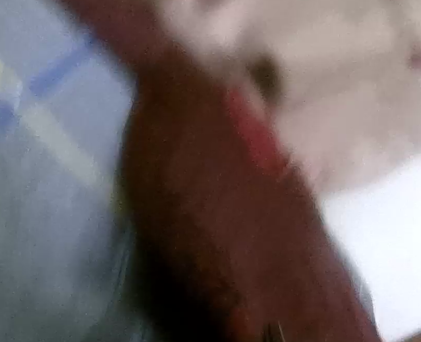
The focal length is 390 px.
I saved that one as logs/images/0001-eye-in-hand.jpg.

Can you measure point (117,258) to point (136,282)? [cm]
1.8
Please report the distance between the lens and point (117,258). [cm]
21.9
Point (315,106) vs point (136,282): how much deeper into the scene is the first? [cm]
43.9
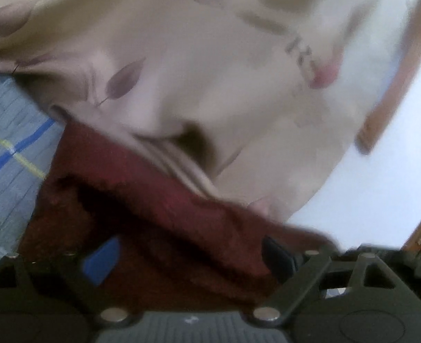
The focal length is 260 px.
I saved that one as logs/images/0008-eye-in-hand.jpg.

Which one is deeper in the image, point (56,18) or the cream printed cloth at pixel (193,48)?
cream printed cloth at pixel (193,48)
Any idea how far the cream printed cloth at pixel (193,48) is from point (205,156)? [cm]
18.0
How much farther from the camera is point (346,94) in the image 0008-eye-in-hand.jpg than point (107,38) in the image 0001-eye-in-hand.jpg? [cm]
15.2
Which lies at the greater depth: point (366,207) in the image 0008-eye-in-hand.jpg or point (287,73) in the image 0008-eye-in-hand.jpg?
point (366,207) in the image 0008-eye-in-hand.jpg
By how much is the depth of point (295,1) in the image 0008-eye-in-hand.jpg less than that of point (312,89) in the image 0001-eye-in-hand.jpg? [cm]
22.7
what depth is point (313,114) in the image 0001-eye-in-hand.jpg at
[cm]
68.0
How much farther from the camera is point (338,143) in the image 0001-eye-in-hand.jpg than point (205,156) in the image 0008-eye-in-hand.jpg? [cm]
26.6
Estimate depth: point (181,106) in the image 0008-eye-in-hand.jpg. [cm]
37.1
